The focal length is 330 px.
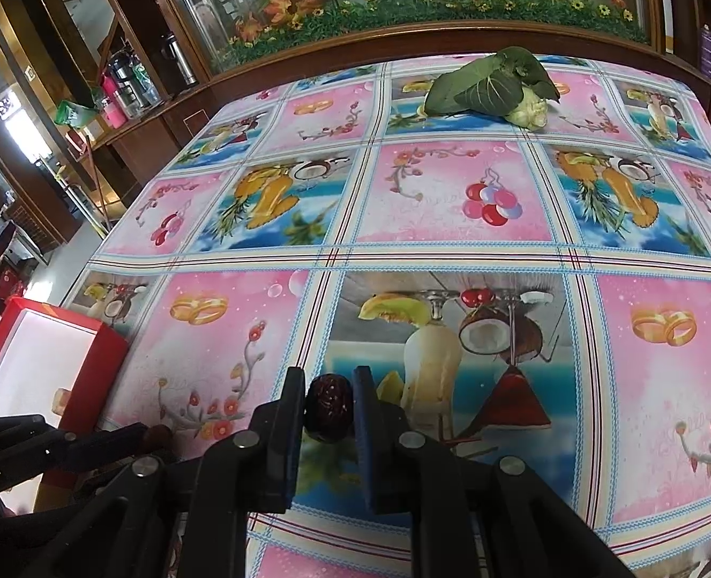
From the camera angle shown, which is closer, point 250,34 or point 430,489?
point 430,489

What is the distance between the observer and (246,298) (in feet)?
0.654

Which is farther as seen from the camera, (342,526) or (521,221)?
(521,221)

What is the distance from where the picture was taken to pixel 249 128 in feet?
1.290

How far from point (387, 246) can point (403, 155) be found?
0.108m

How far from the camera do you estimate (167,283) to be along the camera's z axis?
23.2cm

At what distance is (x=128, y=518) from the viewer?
0.043 meters

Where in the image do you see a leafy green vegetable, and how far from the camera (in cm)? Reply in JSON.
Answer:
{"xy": [491, 83], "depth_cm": 24.3}

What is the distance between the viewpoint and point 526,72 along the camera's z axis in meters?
0.218

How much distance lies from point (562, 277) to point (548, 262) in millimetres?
12

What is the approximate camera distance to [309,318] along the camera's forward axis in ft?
0.588

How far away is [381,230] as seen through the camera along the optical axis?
0.208 meters

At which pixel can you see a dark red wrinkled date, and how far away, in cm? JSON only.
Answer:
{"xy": [328, 409], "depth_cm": 11.7}

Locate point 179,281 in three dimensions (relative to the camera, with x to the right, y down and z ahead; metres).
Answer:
(-0.136, -0.007, 0.230)

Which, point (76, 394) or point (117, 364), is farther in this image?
point (117, 364)

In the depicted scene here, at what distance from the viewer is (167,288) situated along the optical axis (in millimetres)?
229

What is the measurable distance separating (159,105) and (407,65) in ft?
4.364

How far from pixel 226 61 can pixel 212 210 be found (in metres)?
1.210

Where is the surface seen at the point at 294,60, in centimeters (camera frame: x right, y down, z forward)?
(-19.9, -82.0, 96.3)
